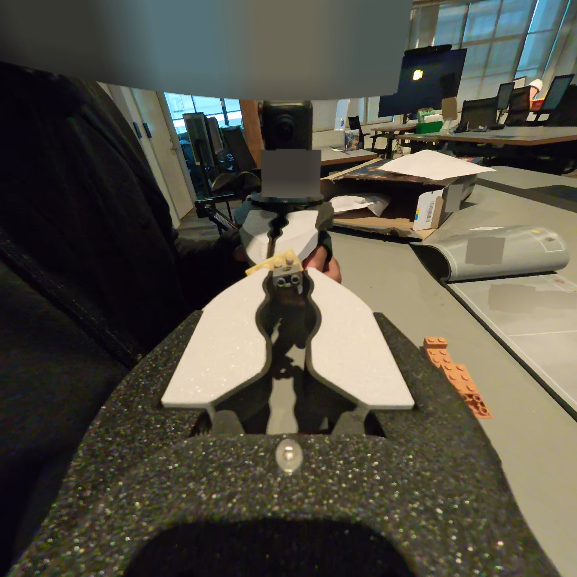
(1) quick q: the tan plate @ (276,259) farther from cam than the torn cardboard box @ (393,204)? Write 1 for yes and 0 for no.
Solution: 0
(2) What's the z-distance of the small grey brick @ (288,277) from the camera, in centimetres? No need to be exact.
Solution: 13 cm
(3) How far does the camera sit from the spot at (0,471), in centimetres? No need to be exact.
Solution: 10 cm
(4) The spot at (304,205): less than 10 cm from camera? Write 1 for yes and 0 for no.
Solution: 0
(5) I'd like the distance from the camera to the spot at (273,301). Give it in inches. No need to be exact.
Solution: 12 in
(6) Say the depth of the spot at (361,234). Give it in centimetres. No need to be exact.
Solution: 45 cm
